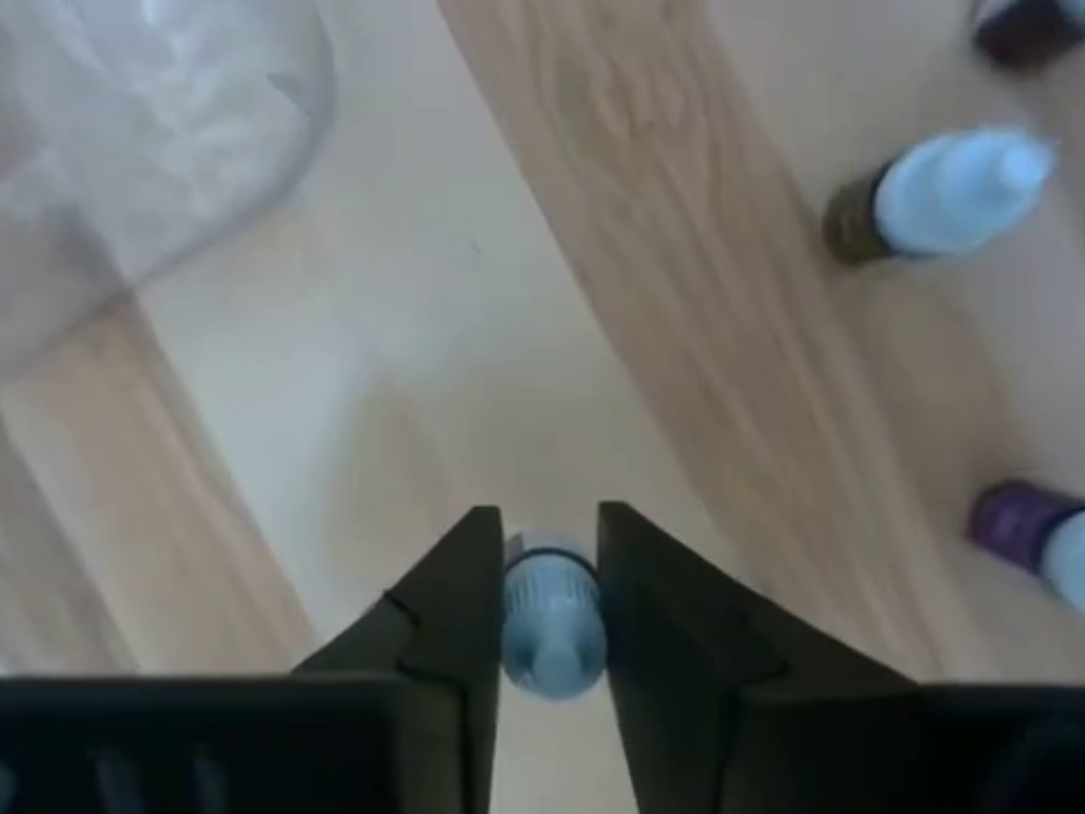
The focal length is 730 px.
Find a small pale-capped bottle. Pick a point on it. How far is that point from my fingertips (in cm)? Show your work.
Where the fingertips would meet: pixel (557, 542), depth ≈ 11.0 cm
Small pale-capped bottle: pixel (552, 634), depth ≈ 8.6 cm
Forward = object depth − fingertip depth = 8.6 − 11.0 = -2.4 cm
Right of the fingertips ≈ -0.3 cm
Down from the fingertips ≈ 0.7 cm
Distance = √(forward² + right² + down²) = √((-2.4)² + (-0.3)² + 0.7²) = 2.5 cm
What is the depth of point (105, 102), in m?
0.16
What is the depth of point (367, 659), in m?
0.06
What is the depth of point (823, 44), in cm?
14.5
